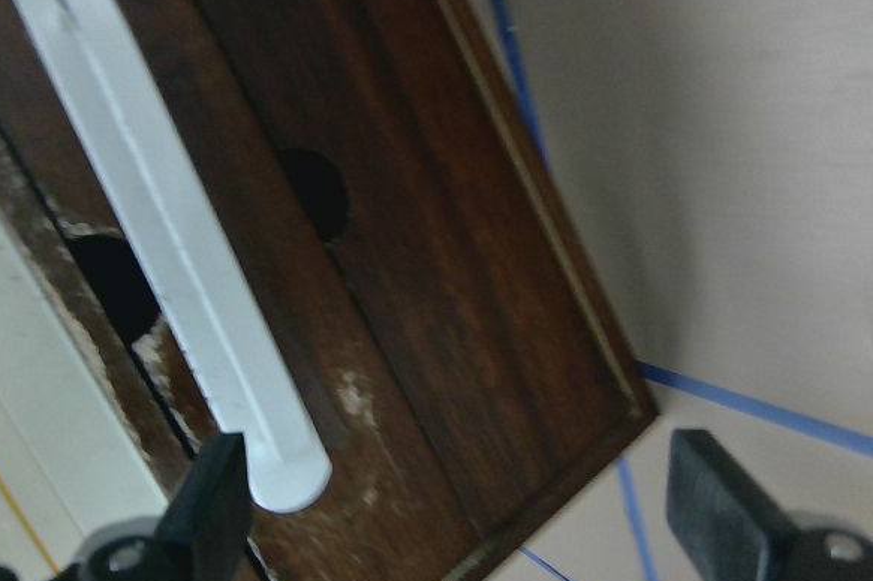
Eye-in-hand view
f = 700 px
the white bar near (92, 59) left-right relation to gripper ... left
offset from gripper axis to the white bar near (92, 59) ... 11.0 cm left; 8.9 cm up
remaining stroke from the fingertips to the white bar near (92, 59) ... 7.4 cm
